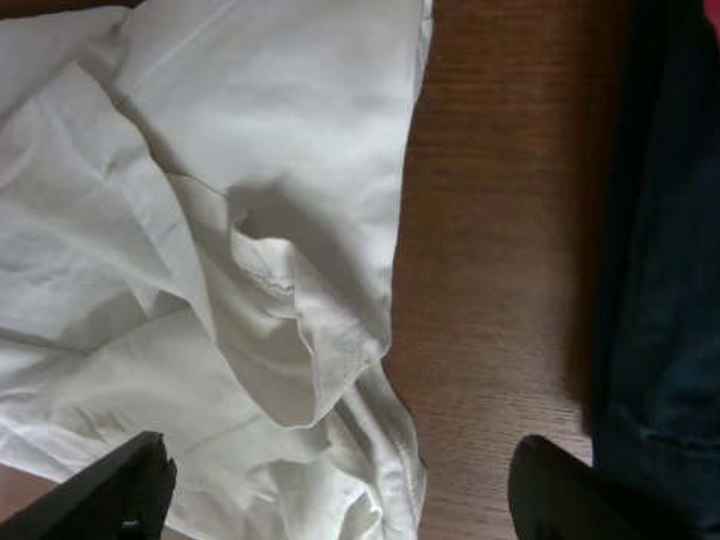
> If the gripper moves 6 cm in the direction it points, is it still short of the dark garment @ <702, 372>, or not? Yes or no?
no
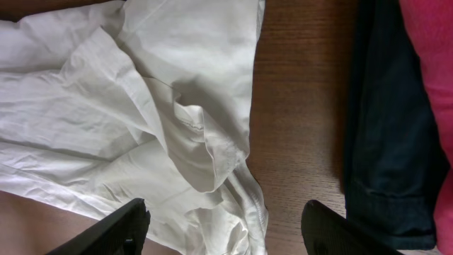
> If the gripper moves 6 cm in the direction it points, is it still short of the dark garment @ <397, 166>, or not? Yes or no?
no
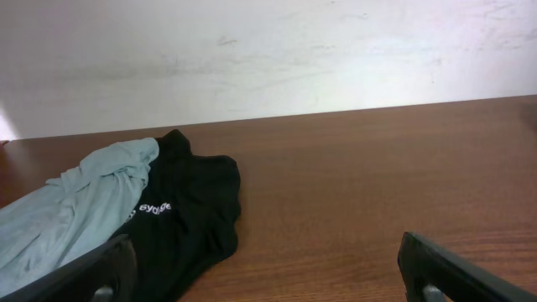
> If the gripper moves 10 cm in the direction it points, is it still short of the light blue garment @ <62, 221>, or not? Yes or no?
yes
